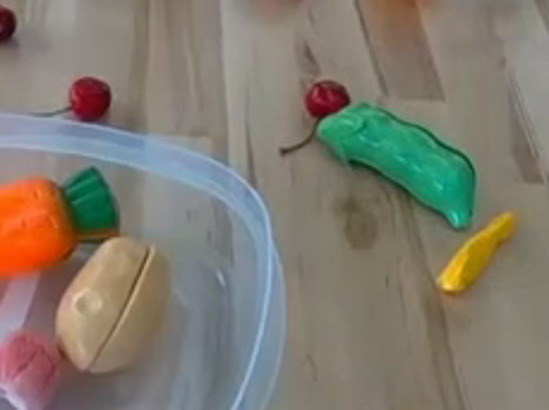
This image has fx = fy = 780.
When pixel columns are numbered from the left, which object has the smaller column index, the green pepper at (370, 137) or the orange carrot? the orange carrot
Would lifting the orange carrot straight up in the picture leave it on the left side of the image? yes
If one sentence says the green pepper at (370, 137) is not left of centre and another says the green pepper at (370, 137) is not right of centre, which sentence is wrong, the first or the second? the second
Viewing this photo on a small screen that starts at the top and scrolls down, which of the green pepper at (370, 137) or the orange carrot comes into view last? the orange carrot
